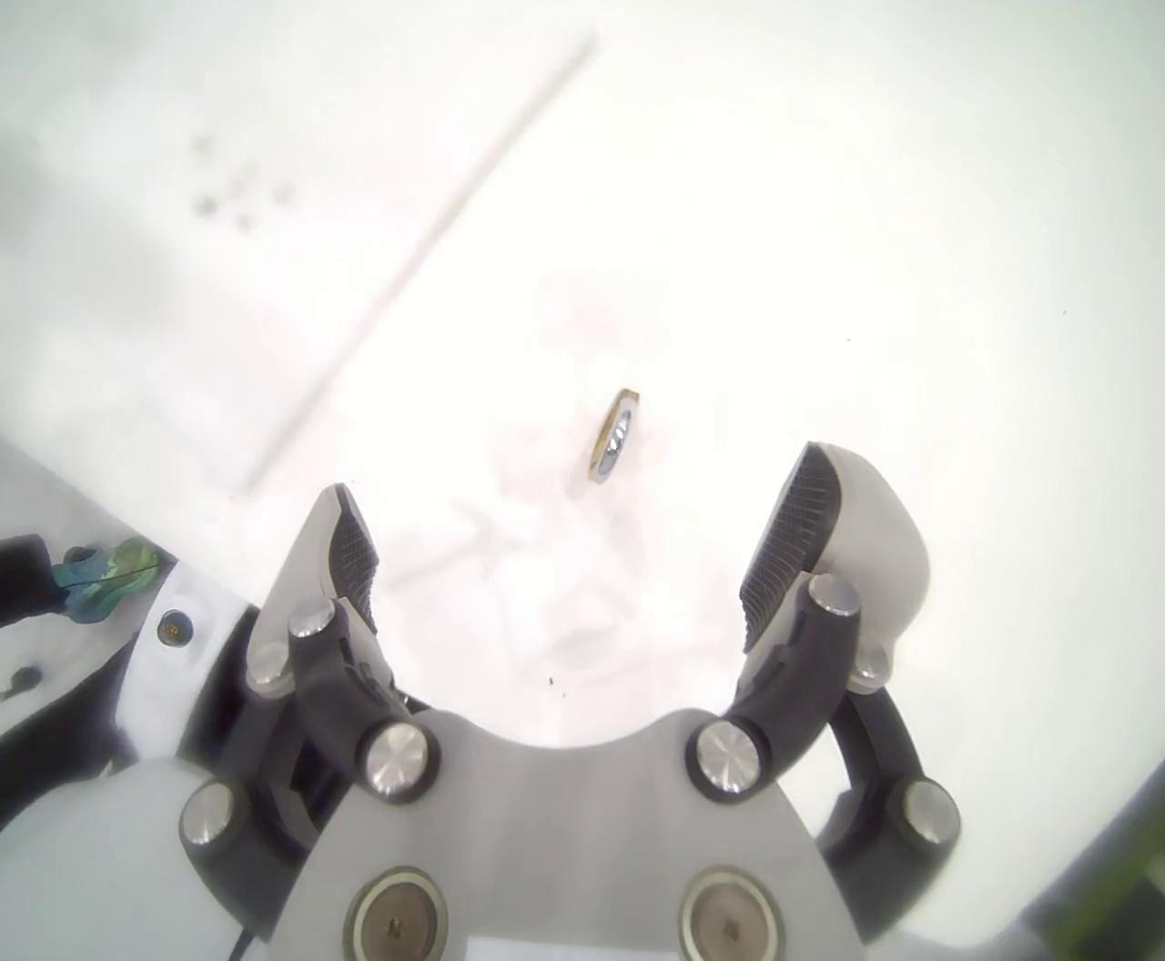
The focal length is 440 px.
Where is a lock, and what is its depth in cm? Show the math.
Position in the image: (613, 435)
Edge pixels: (594, 483), (630, 390)
Size in the image = √((630 - 594)² + (483 - 390)²) = 100 px
True size ≈ 5.1 cm
Depth = focal length × true size / size in the image = 440 × 5.1 / 100 = 22.4 cm
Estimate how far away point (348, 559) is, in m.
0.099
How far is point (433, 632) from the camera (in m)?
0.249
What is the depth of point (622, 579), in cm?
23.8
